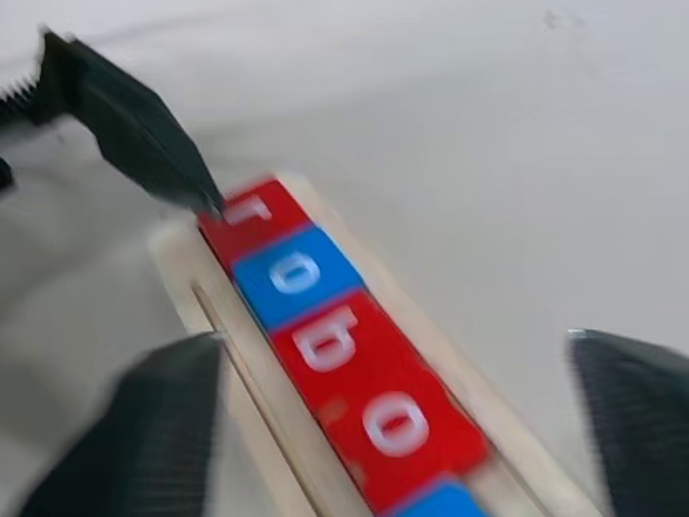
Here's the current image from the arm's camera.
Along the camera's viewing axis, the letter blocks at <340, 335> is 17.4 centimetres out.
Between the spot at pixel <552, 489> and the spot at pixel <300, 275>, the one closer to the camera is the spot at pixel <552, 489>.
The camera sees the spot at pixel <535, 425> at a depth of 16.0 centimetres.
The real-world distance between the letter blocks at <340, 335> and the spot at pixel <310, 338> is approximately 0.8 centimetres.
The camera sees the spot at pixel <141, 135> at a depth of 17.3 centimetres.
A string stretched from the spot at pixel <535, 425> to the spot at pixel <317, 358> would measure 5.7 centimetres.
